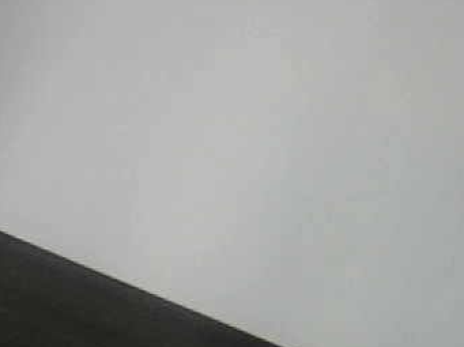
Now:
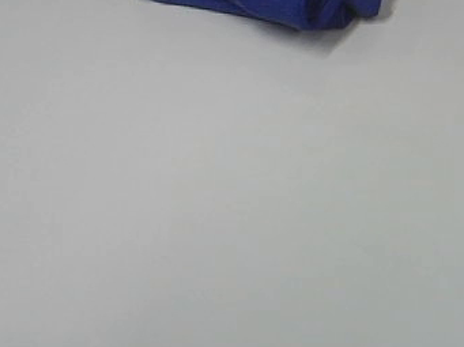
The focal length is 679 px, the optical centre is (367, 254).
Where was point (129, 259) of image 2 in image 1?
[289, 206]
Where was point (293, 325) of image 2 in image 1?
[441, 281]
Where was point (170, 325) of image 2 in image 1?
[329, 275]
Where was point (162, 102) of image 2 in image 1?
[309, 27]
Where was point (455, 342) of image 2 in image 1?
out of view
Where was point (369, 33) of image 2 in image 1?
out of view
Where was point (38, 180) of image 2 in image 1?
[202, 120]
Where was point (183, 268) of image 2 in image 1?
[337, 217]
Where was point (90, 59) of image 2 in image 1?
out of view
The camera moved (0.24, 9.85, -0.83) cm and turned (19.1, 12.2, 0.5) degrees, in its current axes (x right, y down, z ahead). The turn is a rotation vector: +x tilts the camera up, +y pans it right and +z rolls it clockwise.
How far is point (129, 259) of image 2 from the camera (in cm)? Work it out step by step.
Match in image 1: (289, 206)
Lens distortion: small
Without the rotation = (289, 206) rotated by (-19.1, -12.2, -0.5) degrees = (130, 442)
Disparity in y = 442 - 259 = 183 px
Pixels from centre = 442 - 254 = 188 px
Depth = (focal length * move down - pixels from centre * move ahead) / disparity = (679 * 9.85 - 188 * (-0.83)) / 183 = (6688.15 - (-156.04)) / 183 = 6844.19 / 183 = 37.4 cm
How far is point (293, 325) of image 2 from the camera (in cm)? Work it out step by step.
Match in image 1: (441, 281)
Lens distortion: small
Without the rotation = (441, 281) rotated by (-19.1, -12.2, -0.5) degrees = (296, 521)
Disparity in y = 521 - 325 = 196 px
Pixels from centre = 521 - 254 = 267 px
Depth = (focal length * move down - pixels from centre * move ahead) / disparity = (679 * 9.85 - 267 * (-0.83)) / 196 = (6688.15 - (-221.61)) / 196 = 6909.76 / 196 = 35.3 cm
